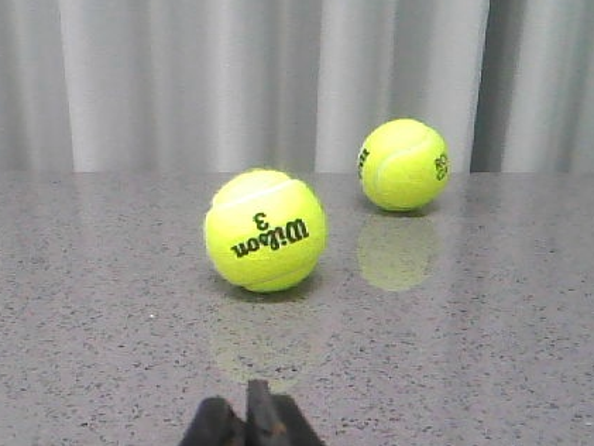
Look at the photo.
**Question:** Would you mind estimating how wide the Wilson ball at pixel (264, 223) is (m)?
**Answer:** Measured across, the Wilson ball at pixel (264, 223) comes to 0.064 metres.

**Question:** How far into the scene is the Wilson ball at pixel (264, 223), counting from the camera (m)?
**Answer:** The Wilson ball at pixel (264, 223) has a depth from the camera of 0.357 metres.

